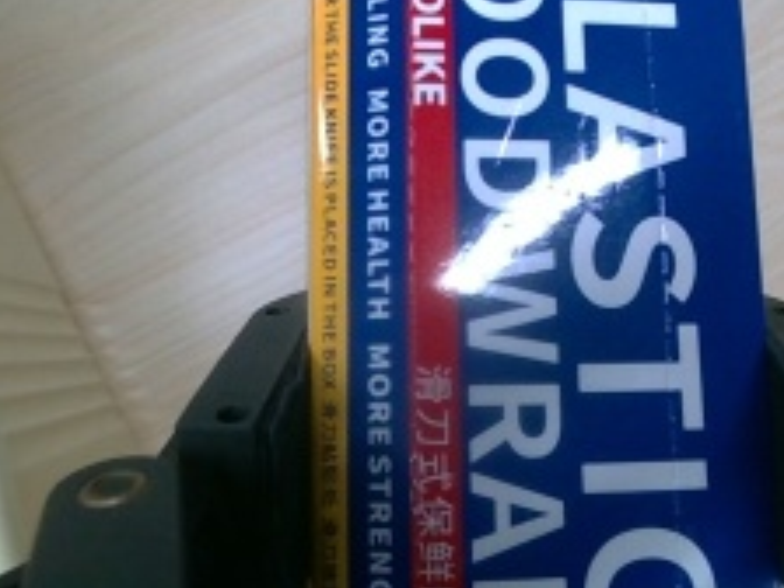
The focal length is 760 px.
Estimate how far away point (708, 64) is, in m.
0.092
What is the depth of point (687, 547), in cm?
8.2
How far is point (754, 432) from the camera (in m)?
0.085
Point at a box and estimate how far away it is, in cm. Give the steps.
Pixel: (547, 561)
Opposite edges: (313, 297), (761, 297)
Size in pixels = 761 - 313 = 448 px
Real size ~ 5.2 cm
Distance = focal length * real size / size in pixels = 760 * 5.2 / 448 = 8.8 cm
